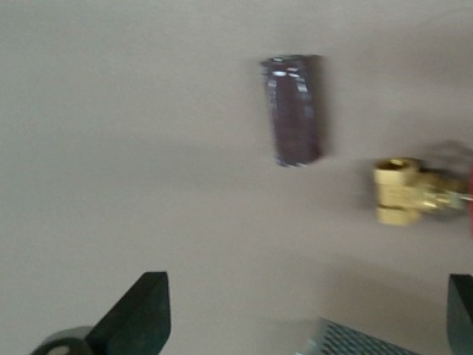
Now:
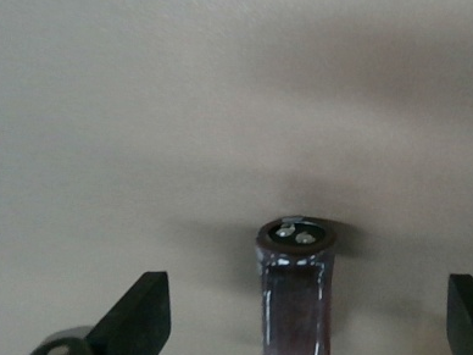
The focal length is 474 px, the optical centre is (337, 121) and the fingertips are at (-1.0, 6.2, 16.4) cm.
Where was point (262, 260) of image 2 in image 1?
[264, 72]
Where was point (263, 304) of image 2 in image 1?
[269, 101]
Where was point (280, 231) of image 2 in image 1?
[274, 59]
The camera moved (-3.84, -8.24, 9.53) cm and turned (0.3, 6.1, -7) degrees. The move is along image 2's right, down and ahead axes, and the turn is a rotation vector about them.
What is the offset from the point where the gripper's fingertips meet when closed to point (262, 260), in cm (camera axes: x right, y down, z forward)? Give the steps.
Same point in image 1: (264, 72)
Lens distortion: small
With the camera's turn undone = (264, 72) rotated by (-0.3, -6.1, 7) degrees = (218, 62)
Shift in y = 62 − 260 = -198 px
Pixels from centre = 62 − 121 = -59 px
Depth = (focal length × move down − pixels from centre × move ahead) ÷ shift = (474 × (-8.24) − (-59) × 9.53) ÷ (-198) = (-3905.76 − (-562.27)) ÷ (-198) = -3343.49 ÷ (-198) = 16.9 cm
Right of the camera = (x − centre x) × depth ÷ focal length = (262 − 337) × 16.9 ÷ 474 = -2.7 cm
Down from the camera = (y − centre y) × depth ÷ focal length = (260 − 121) × 16.9 ÷ 474 = 5.0 cm
From the fingertips = (right, down, depth) − fingertips = (-2.7, 5.0, 16.9) − (-1.0, 6.2, 16.4) = (-1.7, -1.2, 0.5) cm
Between the fingers? maybe
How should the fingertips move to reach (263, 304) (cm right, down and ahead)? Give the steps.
Same point in image 1: (269, 101)
Lens distortion: small
With the camera's turn undone = (269, 101) rotated by (-0.3, -6.1, 7) degrees = (220, 92)
Shift in y = 92 − 304 = -212 px
Pixels from centre = 92 − 121 = -29 px
Depth = (focal length × move down − pixels from centre × move ahead) ÷ shift = (474 × (-8.24) − (-29) × 9.53) ÷ (-212) = (-3905.76 − (-276.37)) ÷ (-212) = -3629.39 ÷ (-212) = 17.1 cm
Right of the camera = (x − centre x) × depth ÷ focal length = (263 − 337) × 17.1 ÷ 474 = -2.7 cm
Down from the camera = (y − centre y) × depth ÷ focal length = (304 − 121) × 17.1 ÷ 474 = 6.6 cm
From the fingertips = (right, down, depth) − fingertips = (-2.7, 6.6, 17.1) − (-1.0, 6.2, 16.4) = (-1.7, 0.4, 0.7) cm
Between the fingers? maybe
